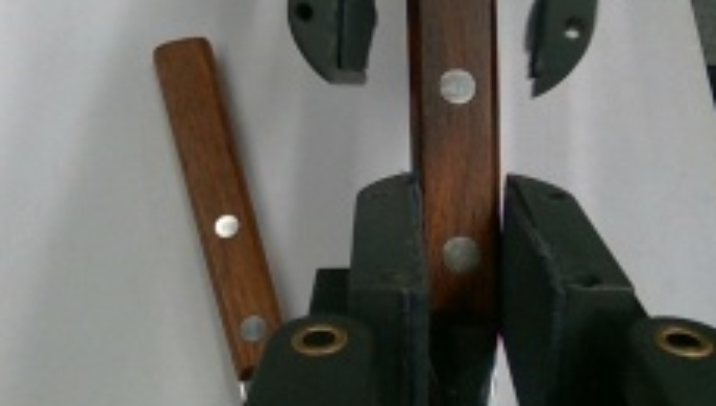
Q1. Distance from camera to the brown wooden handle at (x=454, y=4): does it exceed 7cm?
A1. yes

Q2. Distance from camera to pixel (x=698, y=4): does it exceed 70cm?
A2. yes

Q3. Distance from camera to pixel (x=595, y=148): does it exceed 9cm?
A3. yes

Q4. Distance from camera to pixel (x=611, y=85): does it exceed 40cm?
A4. no

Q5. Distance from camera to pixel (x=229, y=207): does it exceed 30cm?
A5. no

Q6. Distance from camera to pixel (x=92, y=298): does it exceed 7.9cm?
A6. yes

